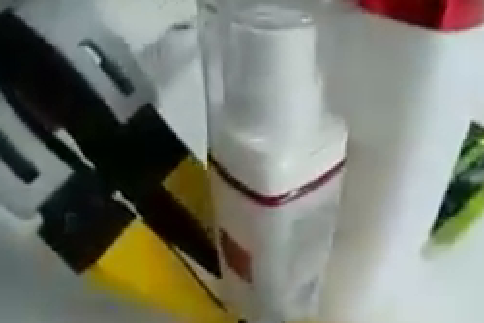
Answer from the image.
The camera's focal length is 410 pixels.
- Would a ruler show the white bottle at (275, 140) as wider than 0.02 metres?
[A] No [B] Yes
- B
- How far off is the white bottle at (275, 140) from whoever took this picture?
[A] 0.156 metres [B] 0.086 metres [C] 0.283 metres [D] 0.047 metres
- B
